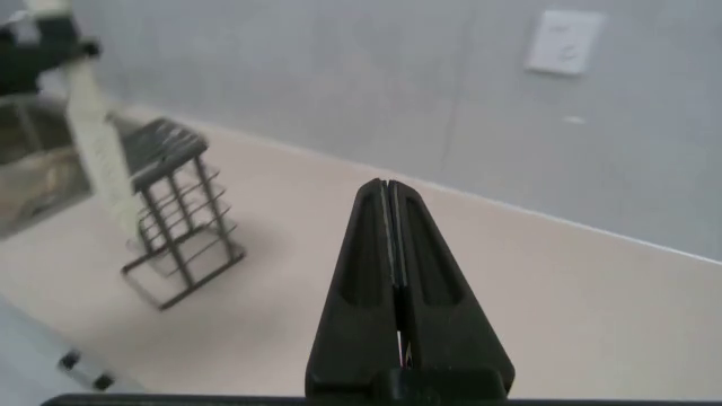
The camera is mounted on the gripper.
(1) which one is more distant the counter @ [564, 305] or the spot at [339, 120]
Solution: The spot at [339, 120].
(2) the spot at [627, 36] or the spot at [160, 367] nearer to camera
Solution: The spot at [160, 367].
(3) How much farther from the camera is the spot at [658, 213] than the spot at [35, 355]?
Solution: 215 millimetres.
